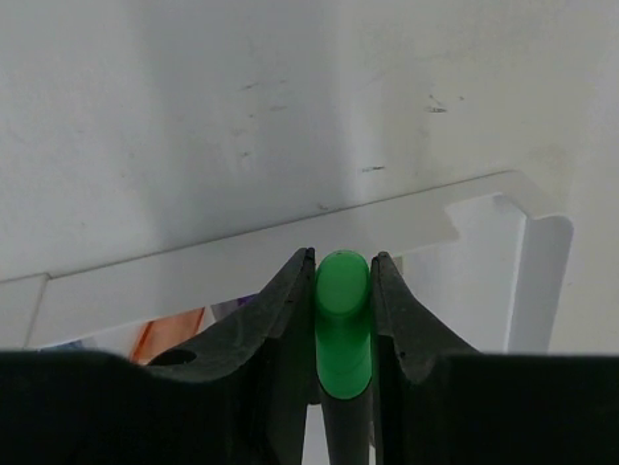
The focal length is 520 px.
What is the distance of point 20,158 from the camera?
192mm

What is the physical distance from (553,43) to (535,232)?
93mm

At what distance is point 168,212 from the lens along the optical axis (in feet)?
0.71

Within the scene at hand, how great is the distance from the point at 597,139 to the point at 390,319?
201 mm

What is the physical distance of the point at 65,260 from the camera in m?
0.22

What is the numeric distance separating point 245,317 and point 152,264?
133 mm

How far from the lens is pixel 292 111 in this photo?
201mm

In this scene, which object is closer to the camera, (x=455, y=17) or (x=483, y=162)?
(x=455, y=17)

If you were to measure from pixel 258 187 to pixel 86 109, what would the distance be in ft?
0.23

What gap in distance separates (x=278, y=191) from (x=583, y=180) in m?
0.16

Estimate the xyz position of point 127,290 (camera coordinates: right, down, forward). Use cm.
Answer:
(-6.9, 2.2, 20.9)

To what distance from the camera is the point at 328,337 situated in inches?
5.29

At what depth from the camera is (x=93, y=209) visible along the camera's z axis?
8.27 inches

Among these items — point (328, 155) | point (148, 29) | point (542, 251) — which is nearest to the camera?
point (148, 29)

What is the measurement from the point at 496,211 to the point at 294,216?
10.1 centimetres

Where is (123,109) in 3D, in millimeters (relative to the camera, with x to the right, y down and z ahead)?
(-65, -44, 188)

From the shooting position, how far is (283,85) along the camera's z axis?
0.634 ft

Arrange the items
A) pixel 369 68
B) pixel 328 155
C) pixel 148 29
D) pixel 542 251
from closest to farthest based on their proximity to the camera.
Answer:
1. pixel 148 29
2. pixel 369 68
3. pixel 328 155
4. pixel 542 251

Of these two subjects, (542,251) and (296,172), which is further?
(542,251)

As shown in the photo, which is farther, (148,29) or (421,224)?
(421,224)

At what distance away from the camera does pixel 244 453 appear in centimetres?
6.4

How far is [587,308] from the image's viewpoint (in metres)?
0.32

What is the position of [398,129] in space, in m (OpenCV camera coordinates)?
(0.038, -0.043, 0.214)
